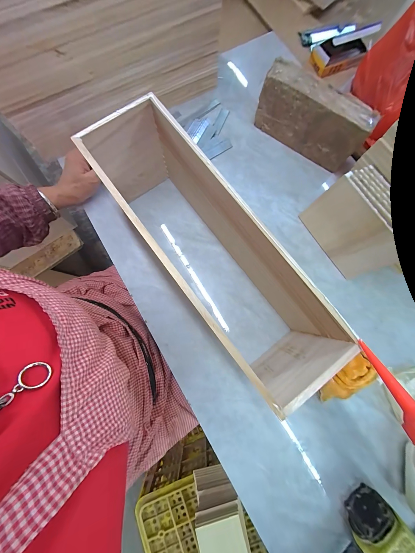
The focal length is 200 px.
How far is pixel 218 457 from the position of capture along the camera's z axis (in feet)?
1.051

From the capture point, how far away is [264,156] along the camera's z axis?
43.1cm

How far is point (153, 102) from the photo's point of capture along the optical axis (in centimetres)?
25.8

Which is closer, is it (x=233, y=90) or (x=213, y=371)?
(x=213, y=371)

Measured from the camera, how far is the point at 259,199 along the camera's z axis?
1.357 ft

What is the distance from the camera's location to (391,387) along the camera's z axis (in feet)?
0.582

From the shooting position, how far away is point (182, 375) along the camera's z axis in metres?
0.345

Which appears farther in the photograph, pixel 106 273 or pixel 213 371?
pixel 106 273

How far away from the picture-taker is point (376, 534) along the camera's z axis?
26.2 centimetres

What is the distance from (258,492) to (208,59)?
79.0 centimetres

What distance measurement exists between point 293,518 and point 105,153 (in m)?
0.624

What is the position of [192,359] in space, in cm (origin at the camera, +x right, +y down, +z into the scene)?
(-2.7, 14.6, 35.0)

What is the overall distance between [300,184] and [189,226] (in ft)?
0.815

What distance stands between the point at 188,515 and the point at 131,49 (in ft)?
3.882

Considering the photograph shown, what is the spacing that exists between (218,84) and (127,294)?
51.0 centimetres

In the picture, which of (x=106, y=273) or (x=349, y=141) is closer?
(x=349, y=141)

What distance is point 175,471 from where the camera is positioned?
712mm

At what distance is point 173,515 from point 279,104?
3.737 feet

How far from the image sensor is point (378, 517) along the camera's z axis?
10.74 inches

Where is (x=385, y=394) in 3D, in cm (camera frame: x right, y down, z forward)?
(30.9, 20.6, 34.6)

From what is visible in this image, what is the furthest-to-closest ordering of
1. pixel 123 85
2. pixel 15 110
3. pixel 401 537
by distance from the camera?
pixel 123 85 → pixel 15 110 → pixel 401 537

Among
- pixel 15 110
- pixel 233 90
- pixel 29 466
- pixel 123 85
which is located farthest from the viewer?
pixel 233 90

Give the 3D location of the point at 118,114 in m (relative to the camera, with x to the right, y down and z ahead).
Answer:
(-0.114, -0.208, 0.255)
